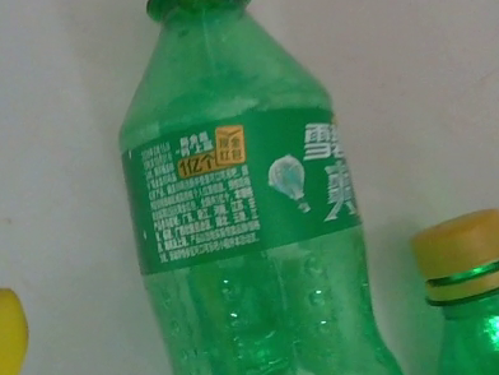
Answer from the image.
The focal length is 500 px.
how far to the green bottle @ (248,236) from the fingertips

The distance separating the green bottle @ (248,236) from the fingertips is 2.1 cm.

